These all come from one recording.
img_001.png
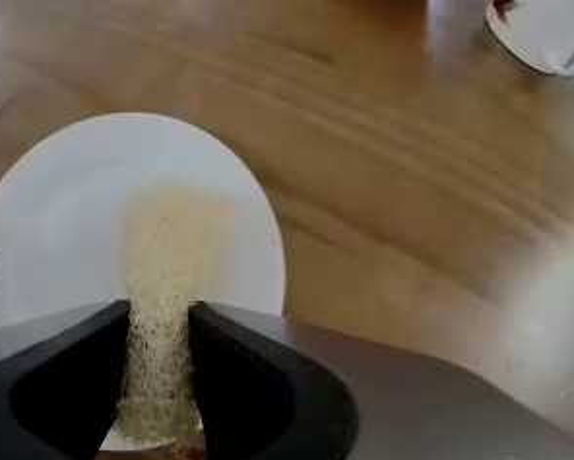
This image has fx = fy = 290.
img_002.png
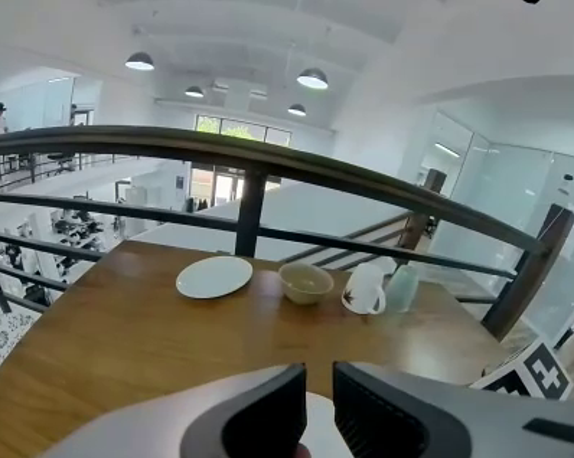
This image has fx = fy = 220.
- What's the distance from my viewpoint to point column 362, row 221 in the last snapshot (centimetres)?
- 224.8 cm
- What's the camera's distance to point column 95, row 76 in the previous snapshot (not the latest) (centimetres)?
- 14.1 cm
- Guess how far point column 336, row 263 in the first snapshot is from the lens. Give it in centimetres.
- 13.7 cm
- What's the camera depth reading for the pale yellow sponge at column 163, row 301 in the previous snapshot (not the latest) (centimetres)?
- 9.6 cm
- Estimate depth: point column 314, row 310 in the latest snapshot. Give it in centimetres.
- 41.4 cm
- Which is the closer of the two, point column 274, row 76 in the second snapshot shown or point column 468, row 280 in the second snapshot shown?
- Point column 468, row 280 in the second snapshot shown
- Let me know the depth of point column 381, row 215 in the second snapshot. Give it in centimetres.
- 226.2 cm
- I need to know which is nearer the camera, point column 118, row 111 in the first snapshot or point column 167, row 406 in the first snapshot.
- Point column 167, row 406 in the first snapshot
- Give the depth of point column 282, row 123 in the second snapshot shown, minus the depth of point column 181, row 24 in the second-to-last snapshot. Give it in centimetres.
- 510.3 cm
